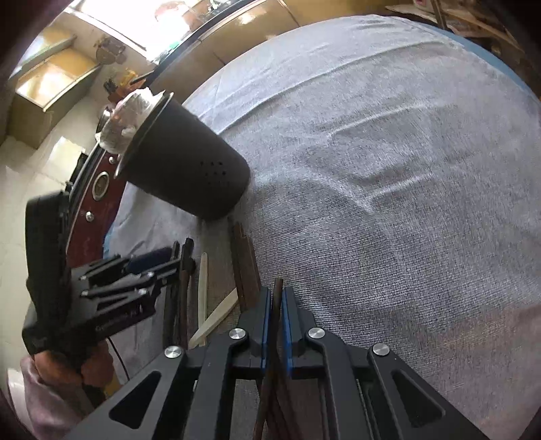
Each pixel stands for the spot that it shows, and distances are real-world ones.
What is the distance between the spot at pixel (318, 229) and the spot at pixel (315, 327), measured point to point? -> Straight line: 0.067 m.
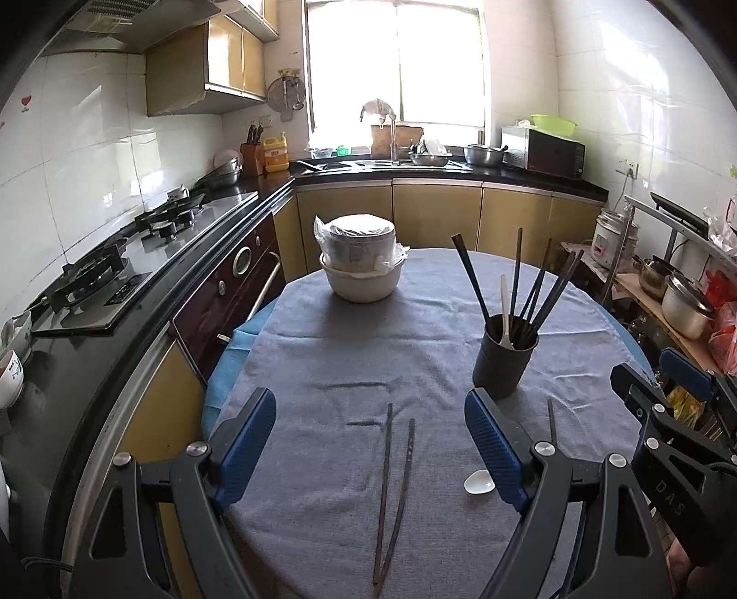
What is the distance between the spot at pixel (421, 304) and the spot at pixel (453, 506), measured point to point? -> Straight line: 0.403 m.
